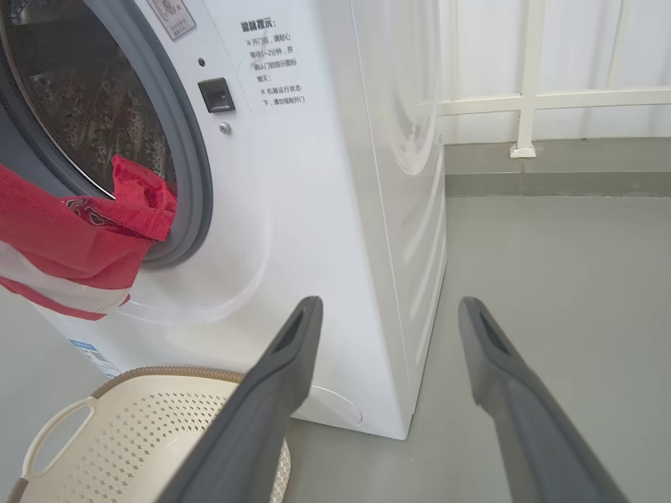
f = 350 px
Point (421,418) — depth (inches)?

~18.5 in

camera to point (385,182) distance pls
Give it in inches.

~11.4 in

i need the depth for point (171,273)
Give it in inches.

~16.2 in

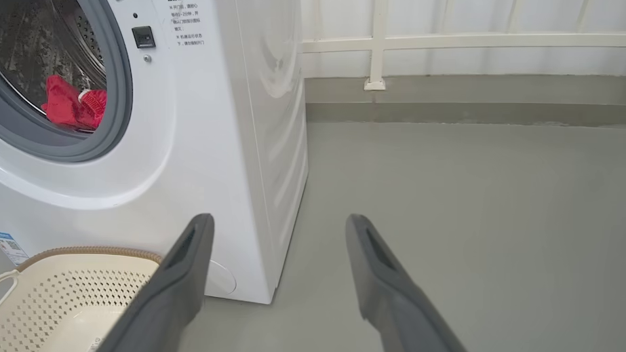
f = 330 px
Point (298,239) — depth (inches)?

~27.2 in

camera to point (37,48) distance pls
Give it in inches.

~21.2 in

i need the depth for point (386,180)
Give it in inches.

~33.5 in

